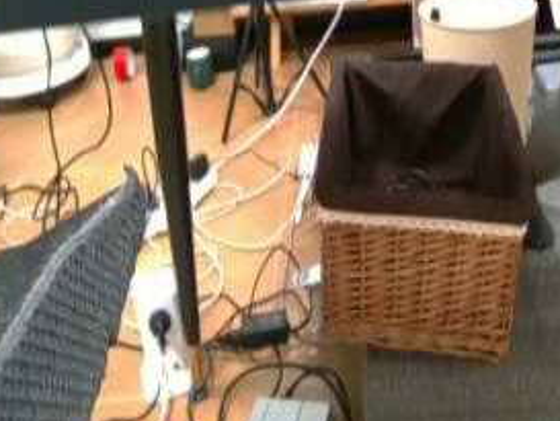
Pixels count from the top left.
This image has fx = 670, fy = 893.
Out of pixel x=442, y=241 and pixel x=290, y=113, the one further from the camera is pixel x=290, y=113.
Pixel x=177, y=387 has a depth from the camera of 1246 millimetres.
Between pixel x=442, y=241 and pixel x=177, y=387, the distance is 555 millimetres.
Measured from the camera, pixel x=111, y=165 is 2026 millimetres away.
The camera is separated from pixel x=499, y=395 by 973 millimetres.
